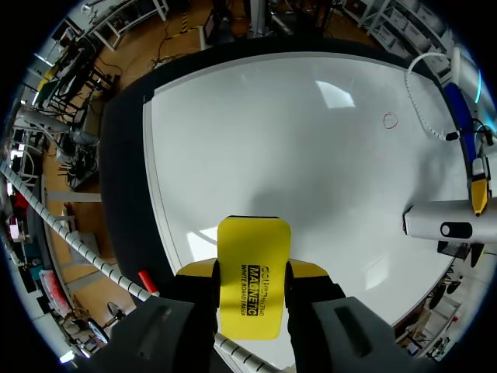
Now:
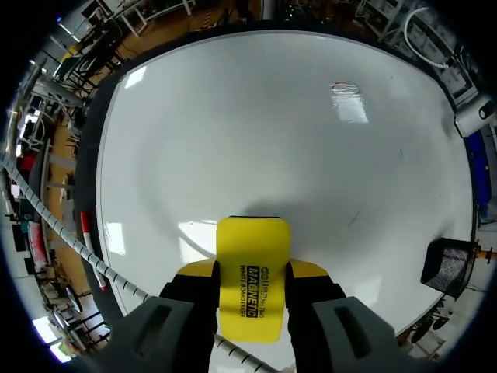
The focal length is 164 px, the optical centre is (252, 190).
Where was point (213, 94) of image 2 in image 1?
[305, 131]
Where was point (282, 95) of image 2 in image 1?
[358, 134]
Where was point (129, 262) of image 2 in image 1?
hidden
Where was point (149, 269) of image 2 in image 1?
hidden
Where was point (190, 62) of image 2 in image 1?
[257, 85]
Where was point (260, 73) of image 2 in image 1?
[336, 109]
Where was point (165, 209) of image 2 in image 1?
hidden
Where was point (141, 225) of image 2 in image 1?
hidden
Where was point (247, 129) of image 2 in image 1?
[344, 168]
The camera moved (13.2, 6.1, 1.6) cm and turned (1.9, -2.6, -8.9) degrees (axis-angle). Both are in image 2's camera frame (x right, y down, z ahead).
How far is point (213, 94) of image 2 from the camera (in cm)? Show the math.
In image 1: (305, 131)
Lens distortion: too large to triangulate
Depth by eye ≈ 16.9 cm
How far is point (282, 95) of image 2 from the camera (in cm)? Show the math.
In image 1: (358, 134)
Lens distortion: too large to triangulate
Depth by eye ≈ 16.3 cm
